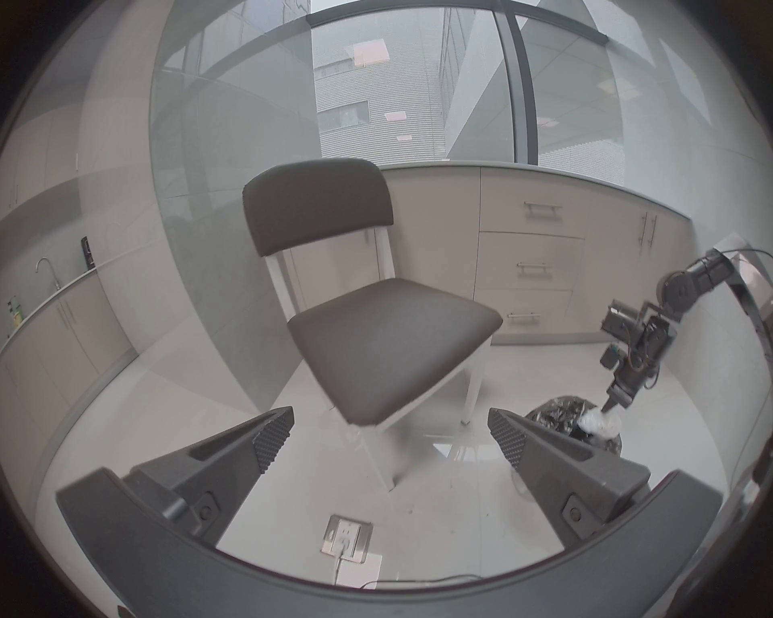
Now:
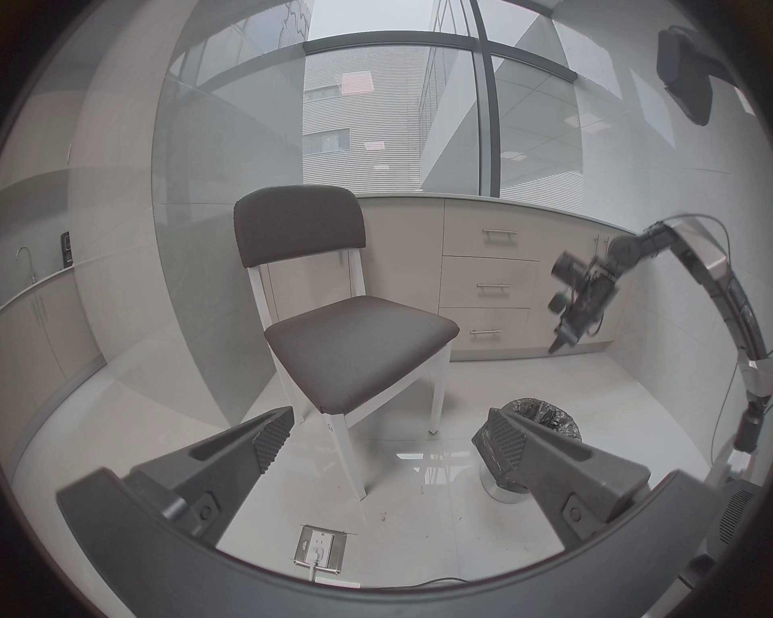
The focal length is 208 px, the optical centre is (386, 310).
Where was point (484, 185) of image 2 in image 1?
[520, 152]
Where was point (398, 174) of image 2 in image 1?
[424, 143]
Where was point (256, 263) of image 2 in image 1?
[273, 251]
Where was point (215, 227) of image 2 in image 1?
[231, 215]
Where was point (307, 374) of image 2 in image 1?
[332, 377]
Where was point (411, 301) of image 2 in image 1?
[445, 281]
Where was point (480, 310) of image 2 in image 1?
[519, 291]
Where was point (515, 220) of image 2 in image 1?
[559, 191]
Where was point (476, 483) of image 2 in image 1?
[506, 478]
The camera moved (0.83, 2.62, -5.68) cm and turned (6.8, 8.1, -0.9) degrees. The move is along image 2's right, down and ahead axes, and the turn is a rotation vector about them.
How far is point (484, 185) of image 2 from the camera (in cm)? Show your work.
Match in image 1: (520, 152)
Lens distortion: too large to triangulate
Depth by eye: about 109.2 cm
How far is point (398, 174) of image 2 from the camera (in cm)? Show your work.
Match in image 1: (424, 143)
Lens distortion: too large to triangulate
Depth by eye: about 118.0 cm
